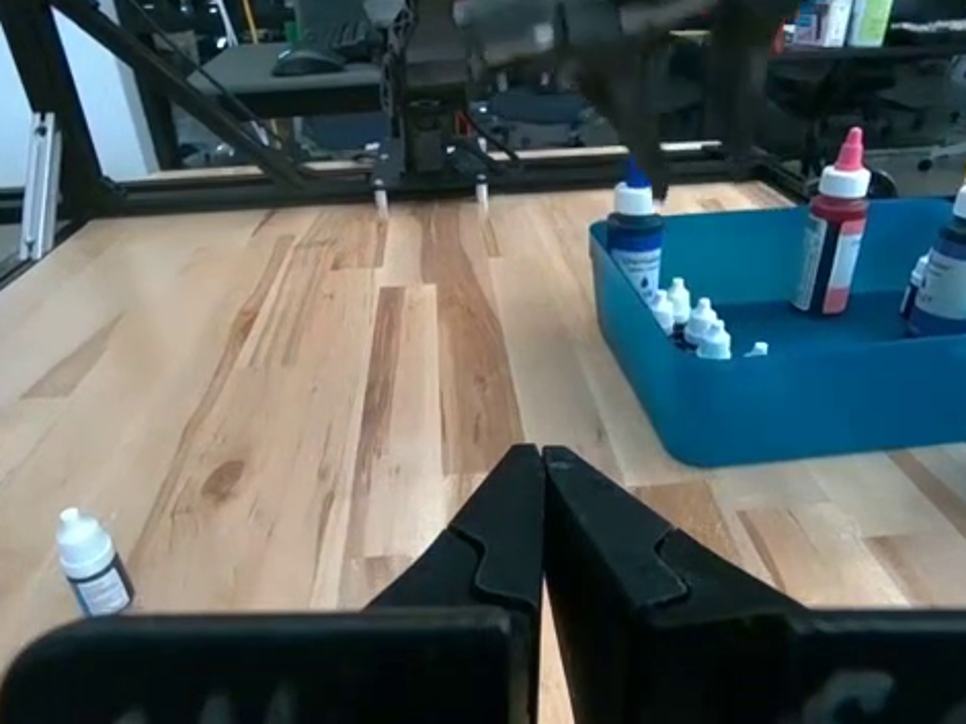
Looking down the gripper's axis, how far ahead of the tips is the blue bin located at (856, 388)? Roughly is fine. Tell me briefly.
Roughly 0.18m ahead of the tips.
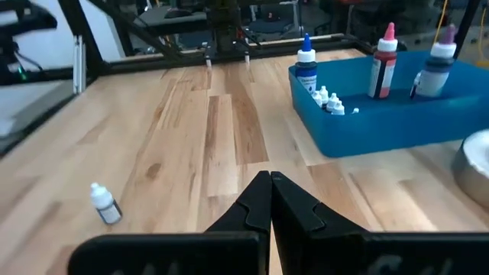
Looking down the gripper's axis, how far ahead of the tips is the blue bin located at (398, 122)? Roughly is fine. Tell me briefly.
Roughly 0.18m ahead of the tips.
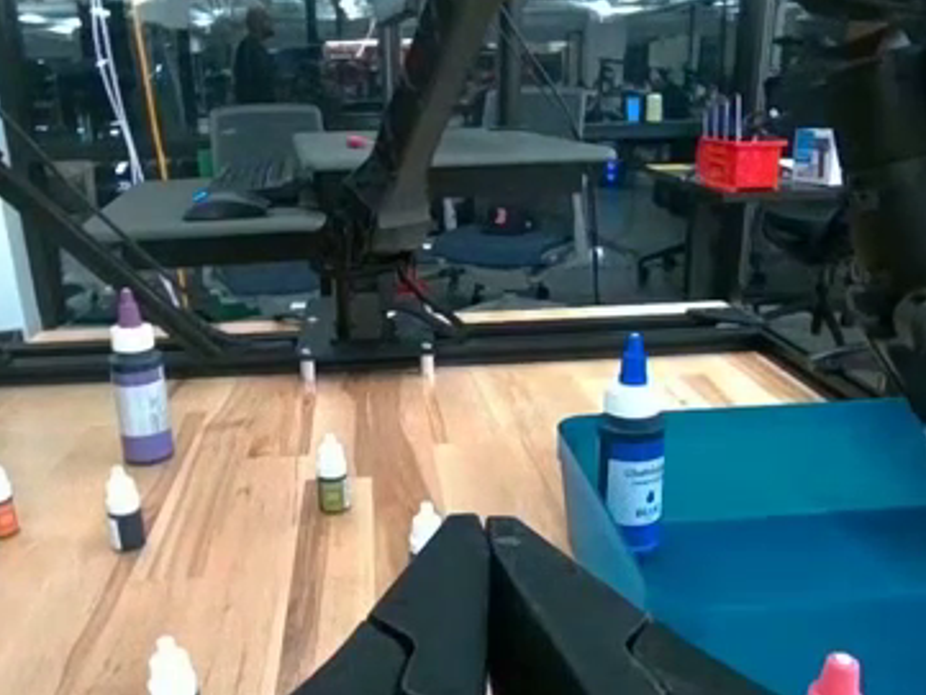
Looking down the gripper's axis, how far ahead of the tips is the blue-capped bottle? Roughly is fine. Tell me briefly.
Roughly 0.30m ahead of the tips.
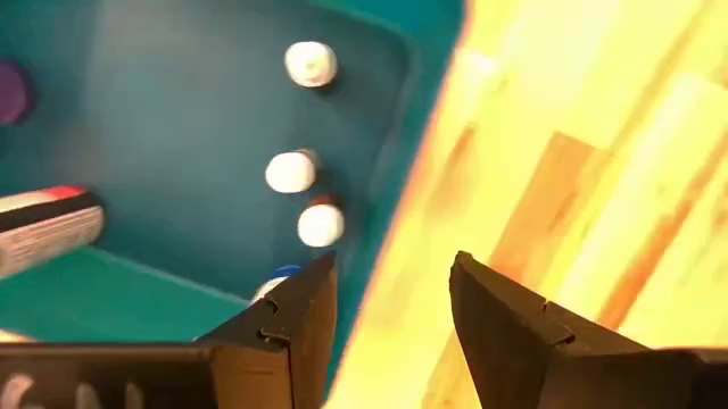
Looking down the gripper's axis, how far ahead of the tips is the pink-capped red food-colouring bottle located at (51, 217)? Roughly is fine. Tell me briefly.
Roughly 0.06m ahead of the tips.
